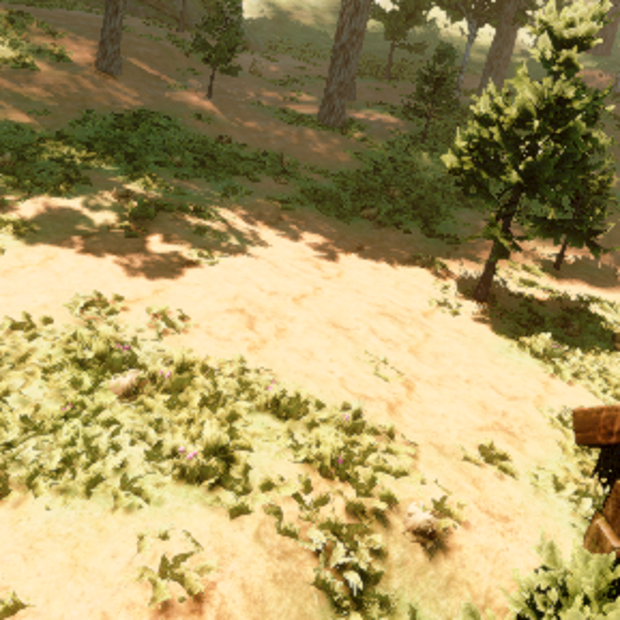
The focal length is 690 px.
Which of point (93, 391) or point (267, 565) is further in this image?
point (93, 391)

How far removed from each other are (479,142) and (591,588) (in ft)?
36.7

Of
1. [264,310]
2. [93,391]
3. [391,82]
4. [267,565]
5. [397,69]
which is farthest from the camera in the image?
[397,69]

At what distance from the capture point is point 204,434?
727 cm

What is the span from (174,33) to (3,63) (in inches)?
415

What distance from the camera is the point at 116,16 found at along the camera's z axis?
68.3 ft

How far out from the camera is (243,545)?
6.74m

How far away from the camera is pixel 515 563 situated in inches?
319

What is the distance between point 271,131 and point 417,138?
19.2ft

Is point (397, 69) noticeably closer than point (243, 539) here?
No

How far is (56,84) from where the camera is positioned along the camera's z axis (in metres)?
19.5

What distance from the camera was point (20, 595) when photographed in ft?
18.9

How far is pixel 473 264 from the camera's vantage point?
17159 mm

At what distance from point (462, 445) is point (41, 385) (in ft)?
18.2

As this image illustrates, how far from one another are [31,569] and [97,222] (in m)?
8.66

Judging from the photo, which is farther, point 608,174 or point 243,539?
point 608,174

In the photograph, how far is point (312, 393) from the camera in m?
9.19

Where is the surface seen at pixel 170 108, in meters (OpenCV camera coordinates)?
(-4.53, -6.55, 21.35)

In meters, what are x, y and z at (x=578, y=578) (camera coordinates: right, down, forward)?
(1.40, 1.39, 3.85)

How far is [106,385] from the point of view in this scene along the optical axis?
27.4 ft

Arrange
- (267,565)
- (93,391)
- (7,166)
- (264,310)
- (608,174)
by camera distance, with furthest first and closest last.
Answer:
(608,174)
(7,166)
(264,310)
(93,391)
(267,565)

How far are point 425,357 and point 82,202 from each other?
779 centimetres

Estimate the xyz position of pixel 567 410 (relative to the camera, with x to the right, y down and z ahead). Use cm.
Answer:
(409, 155, 1143)
